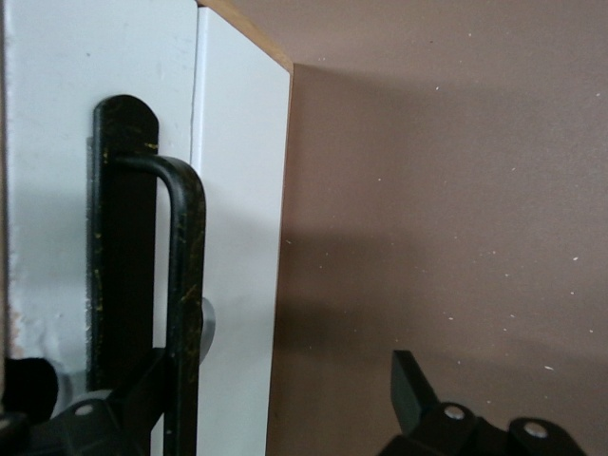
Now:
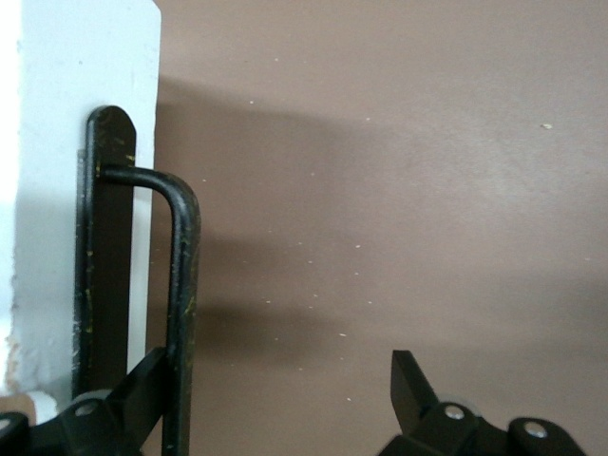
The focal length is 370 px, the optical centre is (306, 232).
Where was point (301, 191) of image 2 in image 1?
[497, 190]
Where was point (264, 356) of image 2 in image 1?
[442, 380]
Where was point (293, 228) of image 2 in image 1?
[484, 234]
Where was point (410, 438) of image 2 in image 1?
on the gripper
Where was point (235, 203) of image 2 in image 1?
[414, 204]
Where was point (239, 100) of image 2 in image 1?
[423, 86]
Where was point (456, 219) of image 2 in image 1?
out of view
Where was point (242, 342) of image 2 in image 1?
[416, 361]
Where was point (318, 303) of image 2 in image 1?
[515, 326]
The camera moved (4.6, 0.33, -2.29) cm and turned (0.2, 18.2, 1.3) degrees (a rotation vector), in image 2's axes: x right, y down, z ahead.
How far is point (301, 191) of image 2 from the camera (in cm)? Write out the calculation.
Match in image 1: (497, 190)
Lens distortion: small
Corrected for the turn = (497, 190) rotated by (-0.2, -18.2, -1.3) degrees = (364, 193)
Disparity in x = 364 - 301 = 63 px
Pixels from centre = 364 - 306 = 58 px
Depth = (focal length × move right - pixels from centre × move ahead) / disparity = (370 × 4.6 - 58 × (-2.29)) / 63 = (1702 - (-132.82)) / 63 = 1834.82 / 63 = 29.1 cm
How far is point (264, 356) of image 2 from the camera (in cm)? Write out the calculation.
Match in image 1: (442, 380)
Lens distortion: small
Corrected for the turn = (442, 380) rotated by (-0.2, -18.2, -1.3) degrees = (322, 371)
Disparity in x = 322 - 264 = 58 px
Pixels from centre = 322 - 306 = 16 px
Depth = (focal length × move right - pixels from centre × move ahead) / disparity = (370 × 4.6 - 16 × (-2.29)) / 58 = (1702 - (-36.64)) / 58 = 1738.64 / 58 = 30.0 cm
